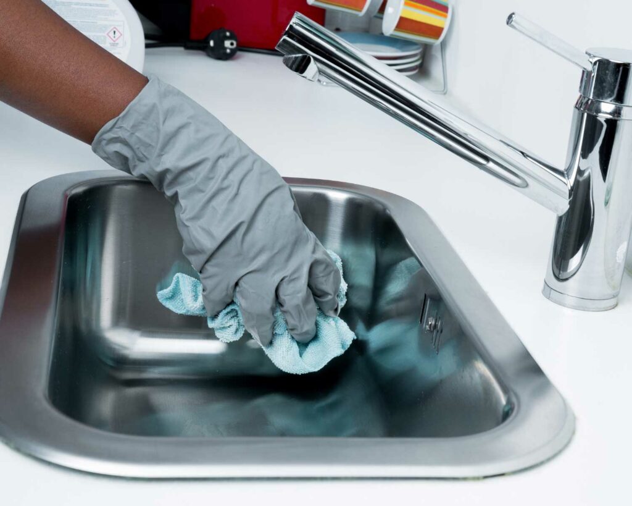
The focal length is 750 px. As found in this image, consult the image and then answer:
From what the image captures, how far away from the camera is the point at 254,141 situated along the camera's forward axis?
3.52 ft

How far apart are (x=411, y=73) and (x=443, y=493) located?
1.13 metres

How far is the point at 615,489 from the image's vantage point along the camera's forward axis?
0.48m

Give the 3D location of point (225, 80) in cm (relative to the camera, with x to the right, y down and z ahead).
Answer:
(-17, -32, 138)

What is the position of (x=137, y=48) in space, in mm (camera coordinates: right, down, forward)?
(-297, -340, 1243)

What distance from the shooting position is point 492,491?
467 millimetres

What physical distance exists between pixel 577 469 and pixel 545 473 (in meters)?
0.03

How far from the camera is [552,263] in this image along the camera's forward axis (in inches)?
27.6

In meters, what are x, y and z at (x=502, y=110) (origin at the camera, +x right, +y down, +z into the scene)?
(0.29, -0.22, 1.16)

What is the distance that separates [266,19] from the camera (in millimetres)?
1597

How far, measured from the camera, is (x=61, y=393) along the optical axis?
63 cm

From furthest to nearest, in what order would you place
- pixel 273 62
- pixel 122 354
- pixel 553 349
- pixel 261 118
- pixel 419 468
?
1. pixel 273 62
2. pixel 261 118
3. pixel 122 354
4. pixel 553 349
5. pixel 419 468

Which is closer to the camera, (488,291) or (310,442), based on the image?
(310,442)

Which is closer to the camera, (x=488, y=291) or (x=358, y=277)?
(x=488, y=291)

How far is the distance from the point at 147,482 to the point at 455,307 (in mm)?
341

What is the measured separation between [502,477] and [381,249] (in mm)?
446

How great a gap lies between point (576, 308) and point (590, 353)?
2.9 inches

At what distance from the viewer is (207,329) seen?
0.92 meters

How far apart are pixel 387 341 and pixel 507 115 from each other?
1.55ft

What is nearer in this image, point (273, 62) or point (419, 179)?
point (419, 179)

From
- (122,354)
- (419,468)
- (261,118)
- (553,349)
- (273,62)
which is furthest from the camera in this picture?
(273,62)

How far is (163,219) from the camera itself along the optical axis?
923 mm

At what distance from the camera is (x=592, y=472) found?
497 millimetres
